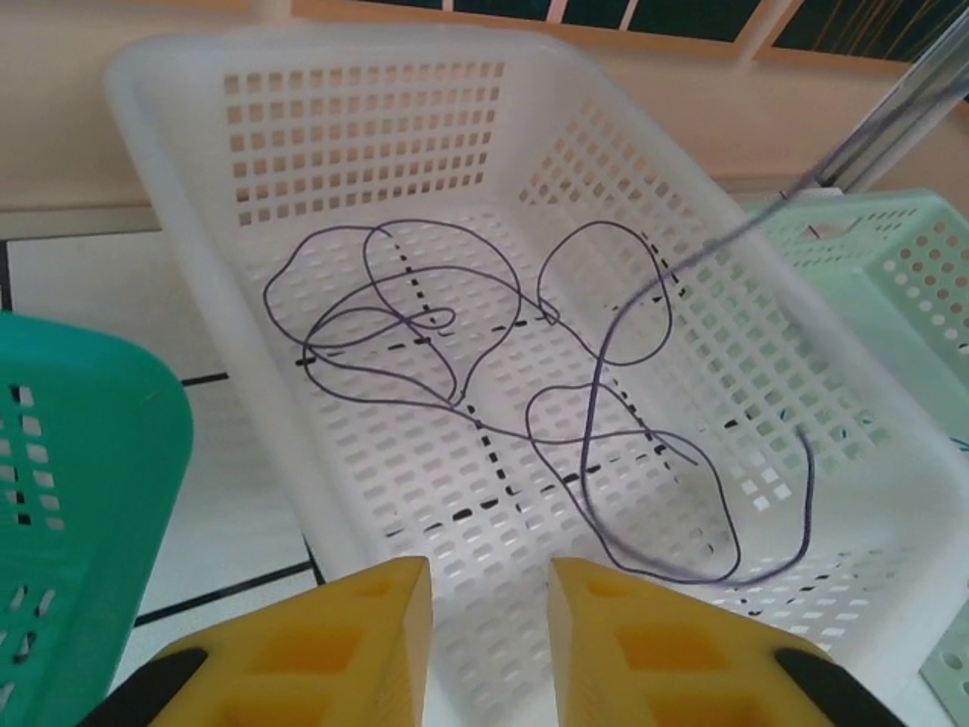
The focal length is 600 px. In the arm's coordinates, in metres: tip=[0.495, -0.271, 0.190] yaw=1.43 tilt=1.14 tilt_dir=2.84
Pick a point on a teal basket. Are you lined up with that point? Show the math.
Teal basket: at (96, 417)
Going straight down, the gripper lands at: (335, 720)
Offset right in the picture ≈ -0.092 m
Offset up in the picture ≈ 0.063 m
Picture right, in the arm's axes = (cos(yaw), sin(yaw)) = (cos(1.43), sin(1.43)) = (0.140, 0.990)
Picture up, in the arm's axes = (-sin(yaw), cos(yaw)) = (-0.990, 0.140)
Move = offset right · picture right + offset up · picture up = -0.092 · (0.140, 0.990) + 0.063 · (-0.990, 0.140) = (-0.075, -0.082) m
Target = tip + move = (0.495, -0.271) + (-0.075, -0.082) = (0.420, -0.353) m
Distance to move = √((-0.075)² + (-0.082)²) = 0.111 m
Lined up (within 0.02 m)? 0.111 ≥ 0.02, so no
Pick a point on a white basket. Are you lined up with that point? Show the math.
White basket: at (270, 135)
Going straight down, the gripper lands at: (335, 720)
Offset right in the picture ≈ -0.080 m
Offset up in the picture ≈ 0.241 m
Picture right, in the arm's axes = (cos(yaw), sin(yaw)) = (cos(1.43), sin(1.43)) = (0.140, 0.990)
Picture up, in the arm's axes = (-sin(yaw), cos(yaw)) = (-0.990, 0.140)
Move = offset right · picture right + offset up · picture up = -0.080 · (0.140, 0.990) + 0.241 · (-0.990, 0.140) = (-0.250, -0.045) m
Target = tip + move = (0.495, -0.271) + (-0.250, -0.045) = (0.245, -0.316) m
Distance to move = √((-0.250)² + (-0.045)²) = 0.254 m
Lined up (within 0.02 m)? 0.254 ≥ 0.02, so no
